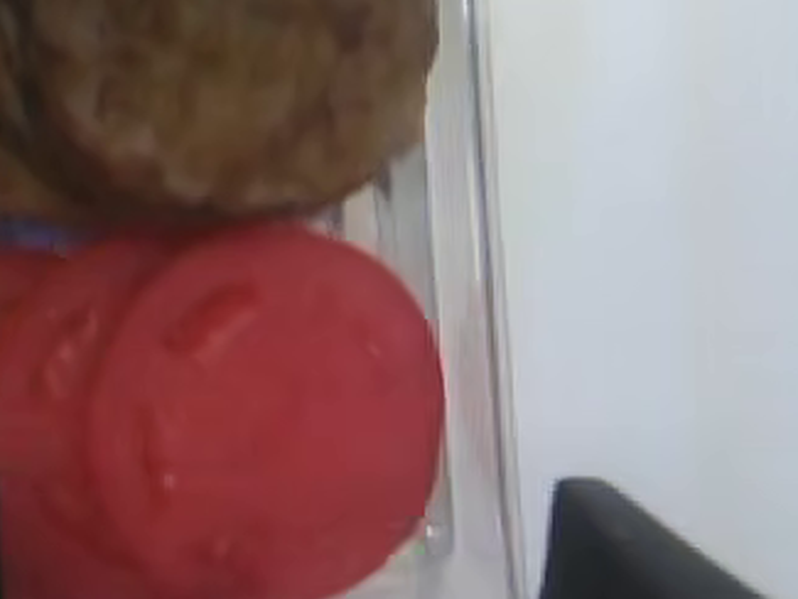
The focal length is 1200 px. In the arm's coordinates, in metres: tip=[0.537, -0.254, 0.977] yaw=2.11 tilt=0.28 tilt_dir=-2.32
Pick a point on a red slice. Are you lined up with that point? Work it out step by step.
Red slice: pixel (263, 408)
Spot straight below the gripper: (316, 378)
Error right in the image ≈ -0.010 m
Error up in the image ≈ -0.006 m
Image right, in the arm's axes = (cos(yaw), sin(yaw)) = (cos(2.11), sin(2.11)) = (-0.513, 0.858)
Image up, in the arm's axes = (-sin(yaw), cos(yaw)) = (-0.858, -0.513)
Move = error right · image right + error up · image up = -0.010 · (-0.513, 0.858) + (-0.006) · (-0.858, -0.513) = (0.010, -0.006) m
Target = tip + move = (0.537, -0.254) + (0.010, -0.006) = (0.547, -0.260) m
Distance to move = √(0.010² + (-0.006)²) = 0.012 m
Lined up (within 0.02 m)? 0.012 < 0.02, so yes
